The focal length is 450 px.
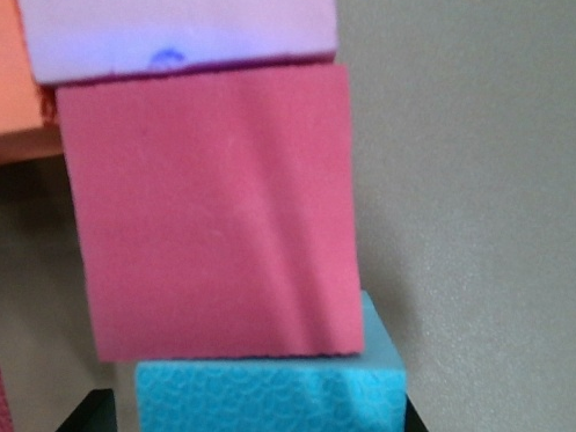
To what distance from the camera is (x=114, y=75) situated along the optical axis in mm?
90

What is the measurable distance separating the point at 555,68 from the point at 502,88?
0.057 ft

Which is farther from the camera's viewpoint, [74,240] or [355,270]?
[74,240]

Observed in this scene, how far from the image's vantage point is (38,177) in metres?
0.153

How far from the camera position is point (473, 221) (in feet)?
0.495

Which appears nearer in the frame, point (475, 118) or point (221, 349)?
point (221, 349)

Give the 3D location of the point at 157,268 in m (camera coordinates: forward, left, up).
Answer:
(0.094, 0.028, -0.011)

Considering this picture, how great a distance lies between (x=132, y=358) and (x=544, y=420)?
0.146 m

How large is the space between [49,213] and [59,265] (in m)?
0.019

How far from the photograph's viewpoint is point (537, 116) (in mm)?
146

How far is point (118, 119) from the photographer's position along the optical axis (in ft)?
0.296

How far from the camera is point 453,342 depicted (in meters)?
0.156

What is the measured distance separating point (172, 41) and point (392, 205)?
3.55 inches

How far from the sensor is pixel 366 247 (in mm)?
153

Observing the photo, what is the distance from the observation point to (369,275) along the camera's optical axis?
15.4cm

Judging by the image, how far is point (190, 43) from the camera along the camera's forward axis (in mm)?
89

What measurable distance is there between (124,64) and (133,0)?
0.49 inches

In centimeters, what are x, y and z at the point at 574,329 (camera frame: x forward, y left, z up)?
(15.4, -9.9, -3.9)

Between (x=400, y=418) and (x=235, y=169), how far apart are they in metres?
0.064

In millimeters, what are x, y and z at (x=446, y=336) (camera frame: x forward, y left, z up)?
(156, -55, -42)

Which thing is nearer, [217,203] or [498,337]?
[217,203]
